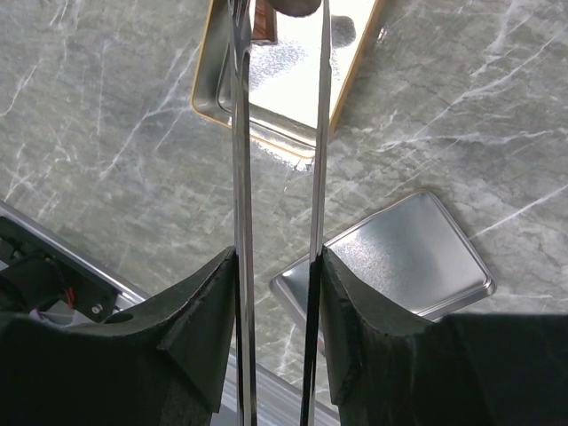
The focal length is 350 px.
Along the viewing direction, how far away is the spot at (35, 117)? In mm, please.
399
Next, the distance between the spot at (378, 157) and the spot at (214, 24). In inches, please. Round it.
7
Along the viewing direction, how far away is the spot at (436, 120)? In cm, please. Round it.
28
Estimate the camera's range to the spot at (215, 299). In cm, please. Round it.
10
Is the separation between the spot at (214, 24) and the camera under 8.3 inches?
nope
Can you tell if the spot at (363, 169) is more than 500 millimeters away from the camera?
nope
